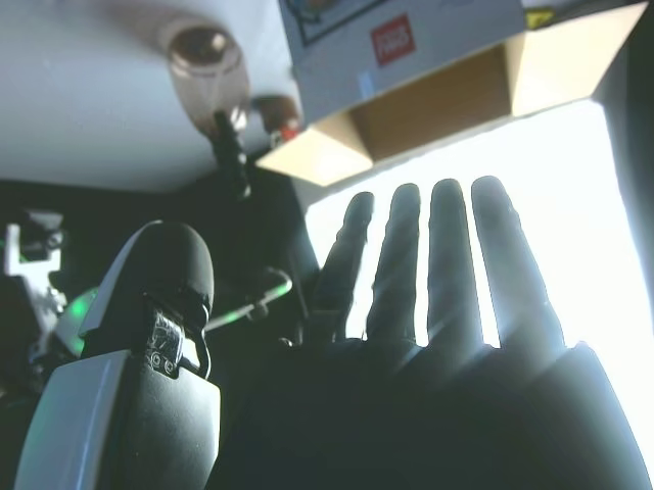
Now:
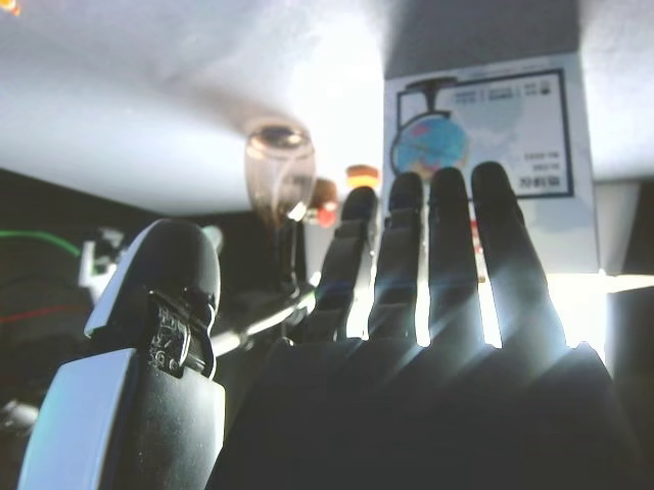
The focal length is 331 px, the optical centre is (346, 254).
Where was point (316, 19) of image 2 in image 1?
out of view
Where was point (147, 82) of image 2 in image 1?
[37, 89]
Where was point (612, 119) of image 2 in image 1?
out of view
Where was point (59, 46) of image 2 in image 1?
out of view
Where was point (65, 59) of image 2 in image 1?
out of view
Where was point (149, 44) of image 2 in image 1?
[15, 49]
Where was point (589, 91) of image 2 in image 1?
out of view
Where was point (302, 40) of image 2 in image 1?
out of view
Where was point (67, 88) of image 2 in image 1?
out of view
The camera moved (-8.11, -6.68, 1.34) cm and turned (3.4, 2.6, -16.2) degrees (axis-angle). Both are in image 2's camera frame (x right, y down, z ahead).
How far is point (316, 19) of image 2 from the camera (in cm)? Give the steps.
Match in image 1: out of view, so can't triangulate
Depth by eye ≈ 22.3 cm
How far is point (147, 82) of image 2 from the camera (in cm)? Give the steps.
Match in image 1: (37, 89)
Lens distortion: too large to triangulate
Depth by eye ≈ 30.5 cm
